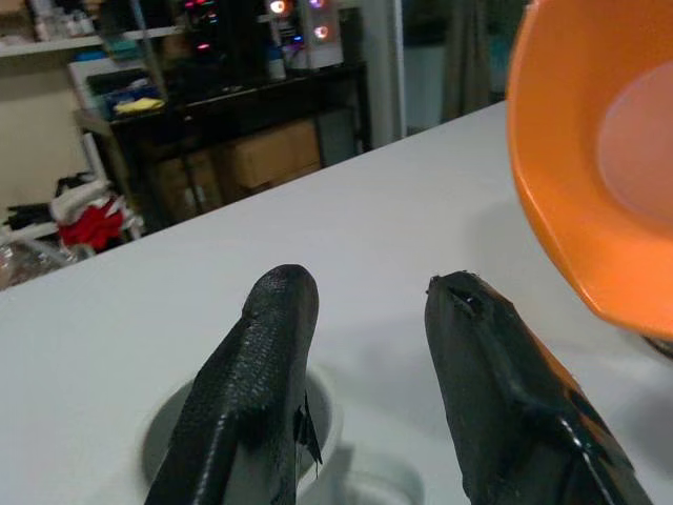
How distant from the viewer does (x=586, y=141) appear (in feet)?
0.725

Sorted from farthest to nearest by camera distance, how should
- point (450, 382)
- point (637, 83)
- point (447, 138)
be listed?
point (447, 138), point (637, 83), point (450, 382)

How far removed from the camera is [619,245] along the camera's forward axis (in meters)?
0.197

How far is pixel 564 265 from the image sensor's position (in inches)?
7.20

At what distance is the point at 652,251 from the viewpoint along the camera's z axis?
19.4 cm

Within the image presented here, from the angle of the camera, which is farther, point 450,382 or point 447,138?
point 447,138

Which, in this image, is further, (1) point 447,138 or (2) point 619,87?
(1) point 447,138

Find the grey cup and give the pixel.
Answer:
(243, 453)

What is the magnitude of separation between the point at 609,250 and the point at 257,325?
184mm

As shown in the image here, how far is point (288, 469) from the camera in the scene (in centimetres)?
6.8

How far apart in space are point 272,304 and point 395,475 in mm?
172

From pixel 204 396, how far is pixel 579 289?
16.4 cm

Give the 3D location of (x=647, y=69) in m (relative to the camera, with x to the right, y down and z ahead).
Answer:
(0.153, -0.092, 0.212)

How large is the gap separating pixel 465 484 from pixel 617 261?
0.519ft

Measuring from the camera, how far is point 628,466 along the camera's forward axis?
0.061 metres

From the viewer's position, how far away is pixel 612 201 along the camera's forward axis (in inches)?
8.38

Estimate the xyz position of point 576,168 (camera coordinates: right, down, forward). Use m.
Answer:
(0.120, -0.043, 0.216)

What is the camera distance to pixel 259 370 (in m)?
0.063
